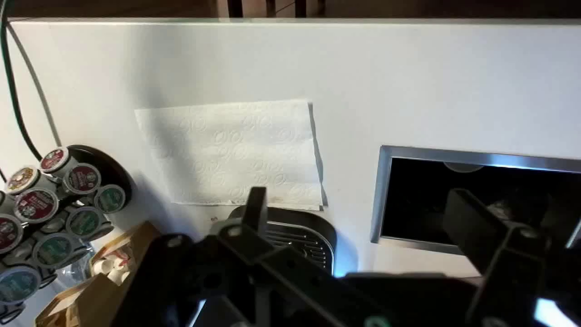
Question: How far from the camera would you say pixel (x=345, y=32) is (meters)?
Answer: Roughly 0.385 meters from the viewpoint.

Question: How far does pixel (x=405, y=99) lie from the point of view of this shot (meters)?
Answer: Maybe 0.410 meters.

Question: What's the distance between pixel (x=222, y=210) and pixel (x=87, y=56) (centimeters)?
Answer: My estimate is 31.5 centimeters.

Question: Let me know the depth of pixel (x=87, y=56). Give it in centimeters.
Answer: Roughly 48.8 centimeters.

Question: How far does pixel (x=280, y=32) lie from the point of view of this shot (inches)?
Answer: The camera is 15.9 inches from pixel (x=280, y=32).

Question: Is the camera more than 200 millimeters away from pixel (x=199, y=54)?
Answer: yes

